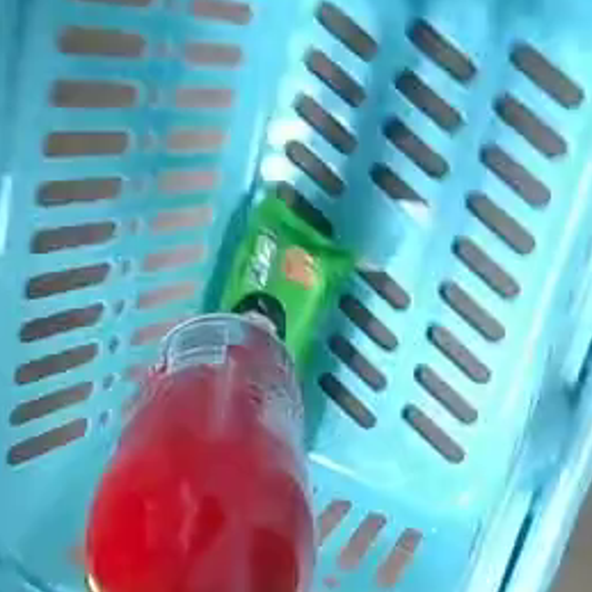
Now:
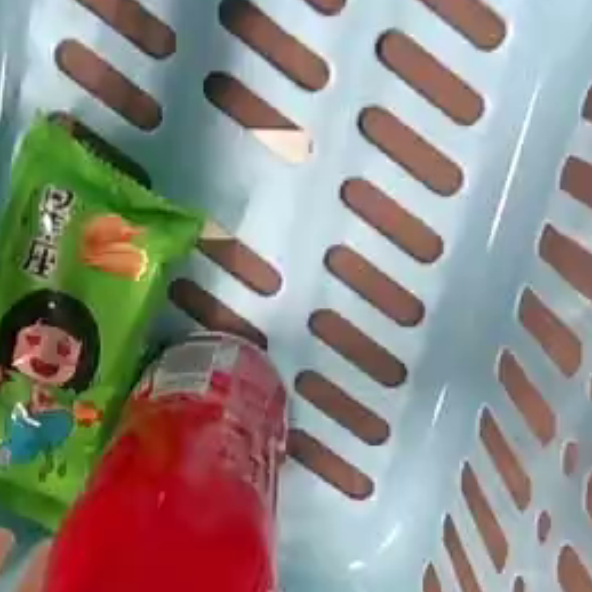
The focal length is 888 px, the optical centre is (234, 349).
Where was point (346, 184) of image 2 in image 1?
[457, 241]
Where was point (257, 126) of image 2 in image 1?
[401, 199]
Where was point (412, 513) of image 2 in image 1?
[485, 476]
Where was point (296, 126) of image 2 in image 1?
[425, 201]
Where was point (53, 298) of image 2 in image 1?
[262, 297]
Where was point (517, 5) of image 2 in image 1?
[574, 132]
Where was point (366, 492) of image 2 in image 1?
[459, 458]
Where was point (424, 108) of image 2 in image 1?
[510, 195]
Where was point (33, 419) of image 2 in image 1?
hidden
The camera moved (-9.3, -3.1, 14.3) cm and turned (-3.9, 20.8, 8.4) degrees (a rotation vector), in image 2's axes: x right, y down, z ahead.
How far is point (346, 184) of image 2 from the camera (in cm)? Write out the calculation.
In image 1: (457, 241)
Lens distortion: small
With the camera's turn undone = (457, 241) rotated by (3.9, -20.8, -8.4) degrees = (109, 174)
Disparity in x = 109 − 346 = -237 px
Pixels from centre = 109 − 234 = -125 px
Depth = (focal length × move right − pixels from centre × move ahead) / disparity = (888 × (-9.3) − (-125) × 14.3) / (-237) = (-8258.4 − (-1787.5)) / (-237) = -6470.9 / (-237) = 27.3 cm
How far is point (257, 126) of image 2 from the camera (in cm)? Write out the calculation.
In image 1: (401, 199)
Lens distortion: small
With the camera's turn undone = (401, 199) rotated by (3.9, -20.8, -8.4) degrees = (47, 136)
Disparity in x = 47 − 257 = -210 px
Pixels from centre = 47 − 234 = -187 px
Depth = (focal length × move right − pixels from centre × move ahead) / disparity = (888 × (-9.3) − (-187) × 14.3) / (-210) = (-8258.4 − (-2674.1)) / (-210) = -5584.3 / (-210) = 26.6 cm
